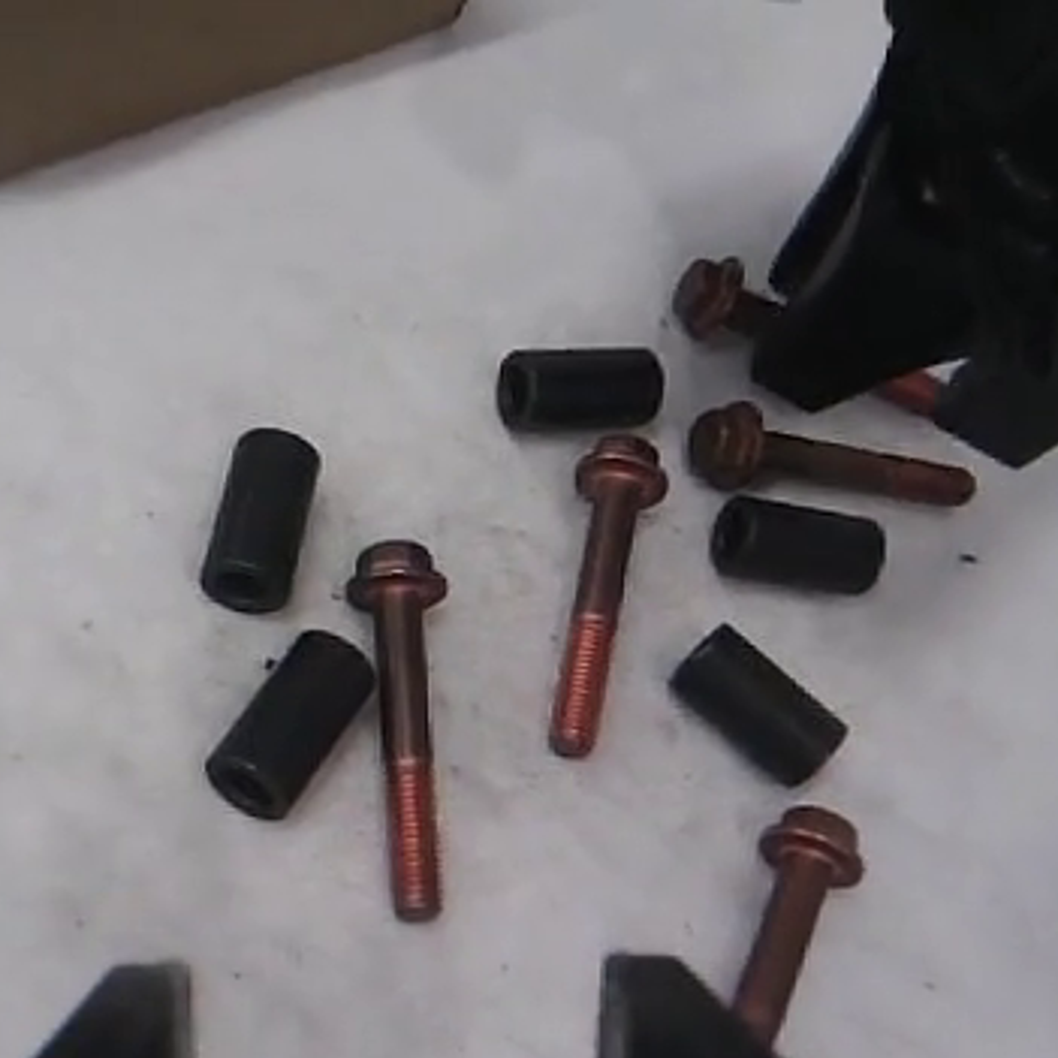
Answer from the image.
Operator: need width of the sleeve located at (290, 721)
Robot: 1.8 cm
Operator: Along its longest axis, how long is the sleeve located at (290, 721)?
1) 3.7 cm
2) 5.9 cm
Robot: 1
Operator: Estimate how far the bolt located at (402, 724) lies from the sleeve located at (290, 721) in the physical scene.
1) 0.7 cm
2) 2.3 cm
3) 1.3 cm
4) 4.2 cm
Robot: 2
